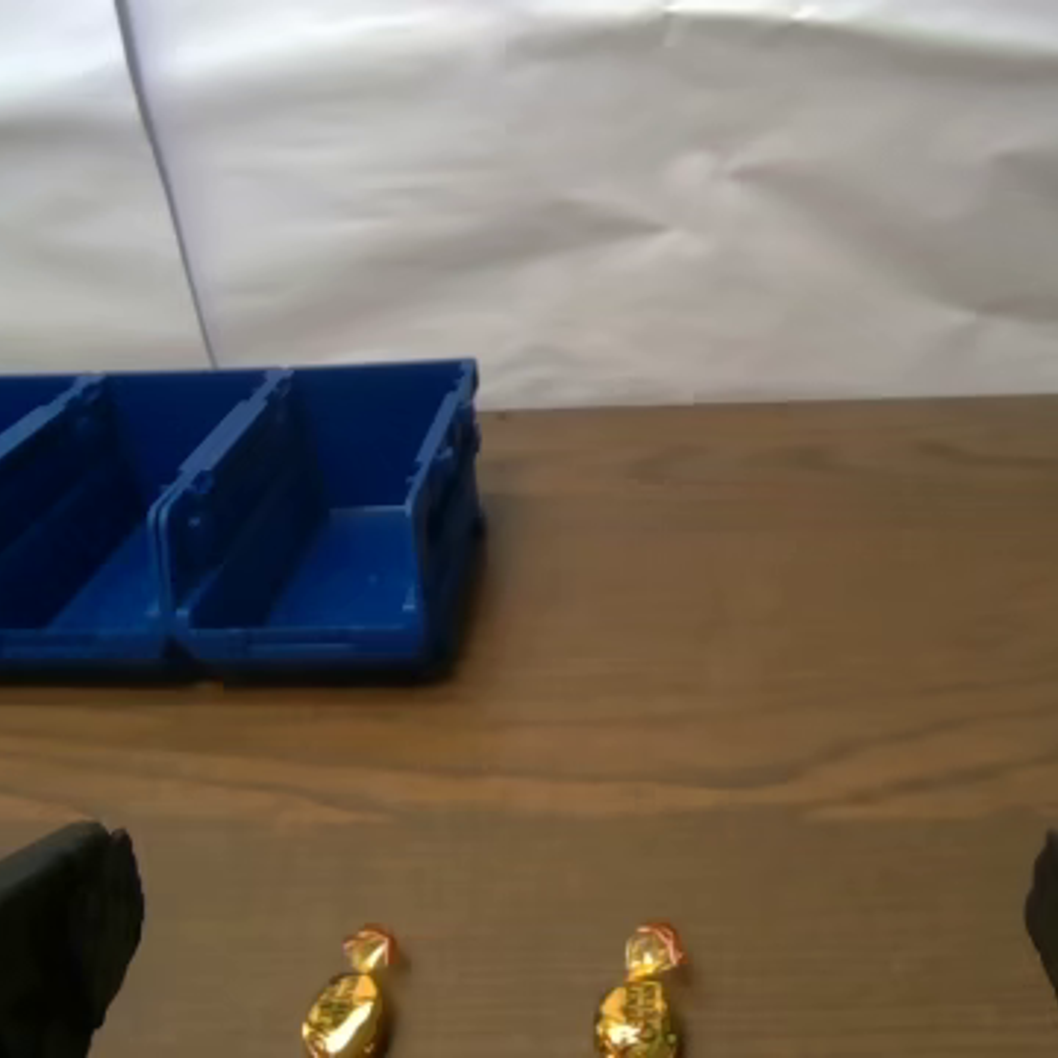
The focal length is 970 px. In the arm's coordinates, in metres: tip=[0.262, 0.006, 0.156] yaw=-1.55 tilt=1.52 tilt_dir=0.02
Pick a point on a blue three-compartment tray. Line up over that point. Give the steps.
Blue three-compartment tray: pixel (166, 518)
Where the gripper would land: below the image
Offset right in the image ≈ -0.169 m
Offset up in the image ≈ 0.240 m
Image right, in the arm's axes = (cos(yaw), sin(yaw)) = (cos(-1.55), sin(-1.55)) = (0.021, -1.000)
Image up, in the arm's axes = (-sin(yaw), cos(yaw)) = (1.000, 0.021)
Move = offset right × image right + offset up × image up = -0.169 × (0.021, -1.000) + 0.240 × (1.000, 0.021) = (0.236, 0.174) m
New position = tip + move = (0.262, 0.006) + (0.236, 0.174) = (0.498, 0.180) m
Length of the move = √(0.236² + 0.174²) = 0.293 m
Lined up to begin with (within 0.02 m)? 0.293 ≥ 0.02, so no
